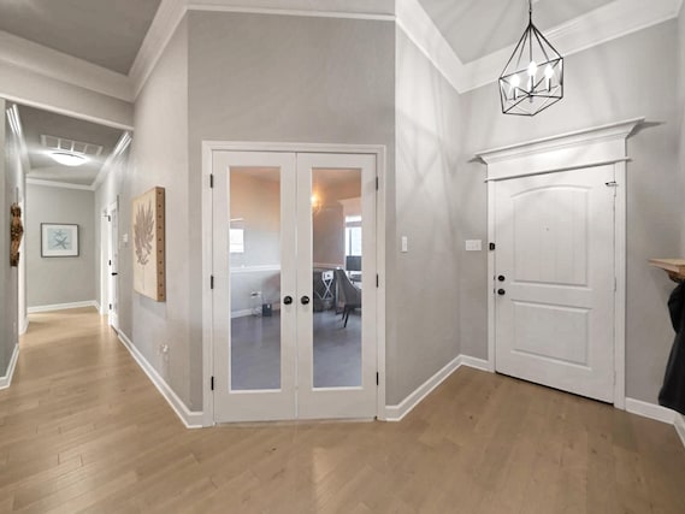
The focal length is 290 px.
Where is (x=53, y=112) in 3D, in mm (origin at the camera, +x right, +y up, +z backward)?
(-2954, 1487, -3161)

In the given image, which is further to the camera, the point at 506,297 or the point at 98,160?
the point at 98,160

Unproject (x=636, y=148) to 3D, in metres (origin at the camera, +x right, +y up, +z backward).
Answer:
(2.31, 0.85, -2.18)

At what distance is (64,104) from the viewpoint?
3.12 metres

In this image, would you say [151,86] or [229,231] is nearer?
[229,231]

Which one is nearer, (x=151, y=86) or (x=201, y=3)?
(x=201, y=3)

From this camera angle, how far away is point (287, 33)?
2.17 m

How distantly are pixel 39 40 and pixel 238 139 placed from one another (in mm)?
2406

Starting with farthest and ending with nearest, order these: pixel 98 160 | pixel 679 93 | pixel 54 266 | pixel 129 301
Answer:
pixel 54 266, pixel 98 160, pixel 129 301, pixel 679 93

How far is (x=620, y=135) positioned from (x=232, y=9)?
3.10 metres

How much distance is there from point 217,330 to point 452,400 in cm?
202

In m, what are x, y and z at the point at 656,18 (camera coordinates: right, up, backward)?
(2.39, 1.81, -2.10)

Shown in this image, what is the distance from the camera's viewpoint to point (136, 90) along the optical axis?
11.1 feet

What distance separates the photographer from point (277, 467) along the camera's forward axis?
1.78 meters

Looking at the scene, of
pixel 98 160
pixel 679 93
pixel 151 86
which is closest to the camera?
pixel 679 93

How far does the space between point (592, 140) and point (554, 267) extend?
111cm

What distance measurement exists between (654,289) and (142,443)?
3.89 metres

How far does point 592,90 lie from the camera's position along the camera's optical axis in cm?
238

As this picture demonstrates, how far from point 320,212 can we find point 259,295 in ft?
2.56

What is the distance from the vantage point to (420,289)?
2521mm

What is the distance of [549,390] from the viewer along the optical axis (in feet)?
8.52

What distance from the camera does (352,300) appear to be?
228cm

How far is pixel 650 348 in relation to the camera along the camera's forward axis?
2153 millimetres
